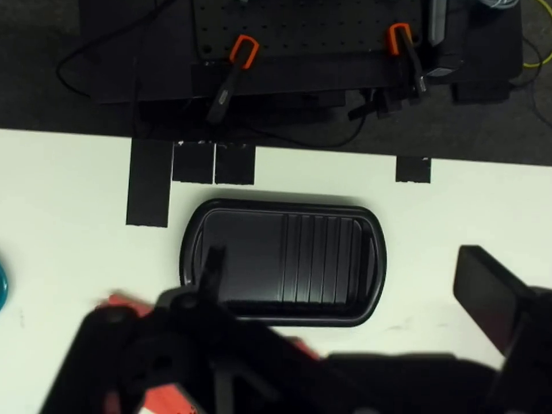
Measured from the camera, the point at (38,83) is 120.6 cm away.
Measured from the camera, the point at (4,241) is 48.2 cm away.
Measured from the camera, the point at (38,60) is 120.4 cm away.
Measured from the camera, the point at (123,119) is 124.9 cm away.
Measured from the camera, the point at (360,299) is 54.2 cm away.
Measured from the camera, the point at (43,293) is 49.4 cm away.
